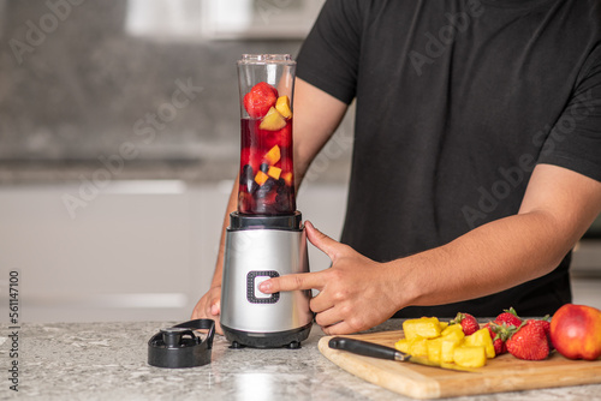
* **the blender jar near (266, 135) est. width:** 0.07 metres
* **size winner the blender lid on counter near (182, 345) or the blender near (266, 215):** the blender
* **the knife near (387, 353) z distance from camera:** 1.39 metres
* **the blender jar near (266, 135) max extent:** 0.21 metres
* **camera range to the blender lid on counter near (182, 345):** 1.43 metres
